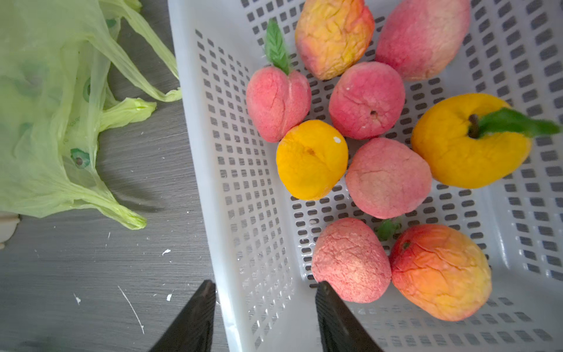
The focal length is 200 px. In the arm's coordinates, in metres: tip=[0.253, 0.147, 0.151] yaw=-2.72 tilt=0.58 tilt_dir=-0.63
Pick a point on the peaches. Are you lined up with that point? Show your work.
Peaches: pixel (350, 258)
Spot straight below the gripper: (309, 229)
Offset right in the picture ≈ 0.040 m
Offset up in the picture ≈ -0.007 m
Picture right, in the arm's axes = (cos(yaw), sin(yaw)) = (cos(-2.72), sin(-2.72)) = (-0.912, -0.409)
Picture up, in the arm's axes = (-sin(yaw), cos(yaw)) = (0.409, -0.912)
Move = offset right × picture right + offset up × picture up = 0.040 × (-0.912, -0.409) + (-0.007) × (0.409, -0.912) = (-0.039, -0.010) m
Target = tip + move = (0.253, 0.147) + (-0.039, -0.010) = (0.214, 0.137) m
Distance to move = √((-0.039)² + (-0.010)²) = 0.040 m
Lined up (within 0.02 m)? 0.040 ≥ 0.02, so no
